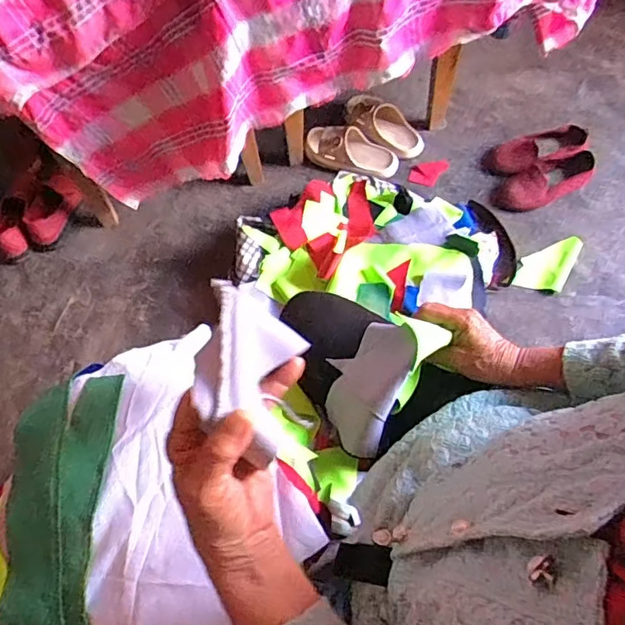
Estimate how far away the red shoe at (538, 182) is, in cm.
117.3
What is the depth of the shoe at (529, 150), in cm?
121.9
